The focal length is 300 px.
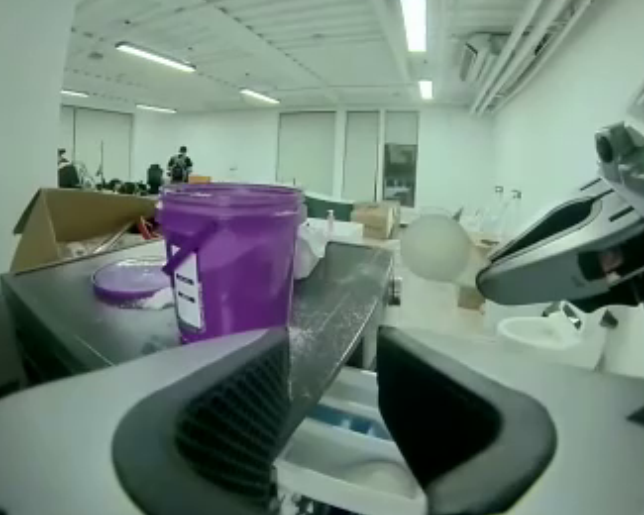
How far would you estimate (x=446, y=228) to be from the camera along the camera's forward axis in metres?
0.185

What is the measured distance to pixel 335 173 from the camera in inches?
187.30

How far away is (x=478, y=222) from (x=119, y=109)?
20.556 feet

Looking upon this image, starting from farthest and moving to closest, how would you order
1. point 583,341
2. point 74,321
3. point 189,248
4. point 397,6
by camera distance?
point 397,6 → point 583,341 → point 74,321 → point 189,248

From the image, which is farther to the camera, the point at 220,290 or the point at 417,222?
the point at 220,290

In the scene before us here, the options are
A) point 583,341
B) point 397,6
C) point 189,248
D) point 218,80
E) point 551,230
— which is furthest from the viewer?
point 218,80

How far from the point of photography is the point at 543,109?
8.015 ft

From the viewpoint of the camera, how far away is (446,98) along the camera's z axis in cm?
409.7

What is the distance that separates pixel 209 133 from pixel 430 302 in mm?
4427

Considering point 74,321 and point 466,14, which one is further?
point 466,14

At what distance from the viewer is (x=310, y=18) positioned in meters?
2.478

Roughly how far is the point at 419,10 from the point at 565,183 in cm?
190.4

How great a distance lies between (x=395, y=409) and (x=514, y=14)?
3389mm

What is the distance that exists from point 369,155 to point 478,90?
203.6 centimetres

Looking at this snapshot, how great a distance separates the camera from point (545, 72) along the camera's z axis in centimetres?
225.5

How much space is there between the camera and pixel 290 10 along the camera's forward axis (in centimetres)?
231.4

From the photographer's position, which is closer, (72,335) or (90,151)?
(72,335)

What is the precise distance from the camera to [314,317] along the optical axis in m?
0.398

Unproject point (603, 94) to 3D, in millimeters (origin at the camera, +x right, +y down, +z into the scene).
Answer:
(1935, -983, 1352)

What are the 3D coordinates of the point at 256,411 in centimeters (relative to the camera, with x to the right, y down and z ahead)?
(-2.1, 5.0, 9.5)

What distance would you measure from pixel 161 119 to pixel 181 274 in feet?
18.759

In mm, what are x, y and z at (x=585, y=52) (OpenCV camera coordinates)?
(2044, -1427, 1450)

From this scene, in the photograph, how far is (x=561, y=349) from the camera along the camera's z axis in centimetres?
148.9
